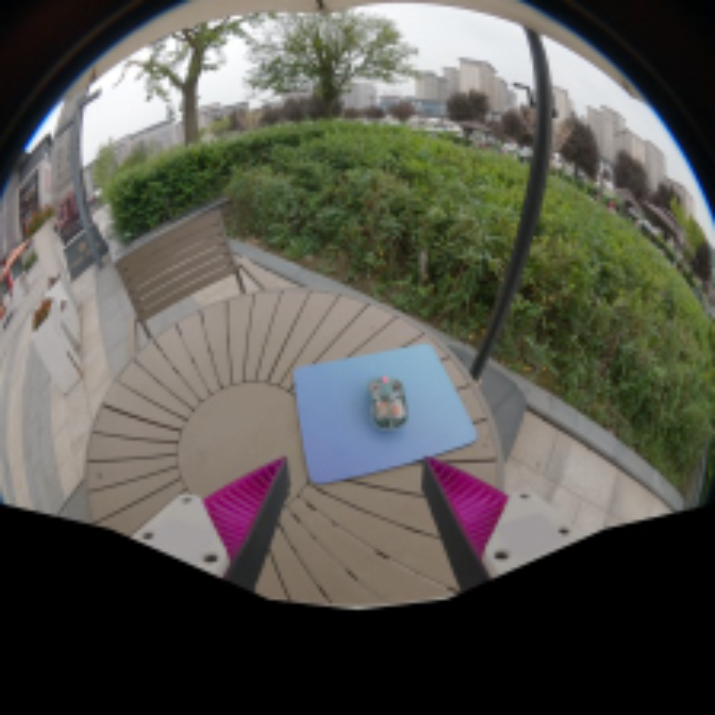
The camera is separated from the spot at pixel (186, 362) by 50.5 cm.
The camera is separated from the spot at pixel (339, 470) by 36.8 cm.
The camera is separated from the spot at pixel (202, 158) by 220.2 cm.
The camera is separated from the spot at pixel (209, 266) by 95.5 cm.
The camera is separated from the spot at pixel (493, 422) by 41.6 cm.
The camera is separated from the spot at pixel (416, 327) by 57.1 cm.
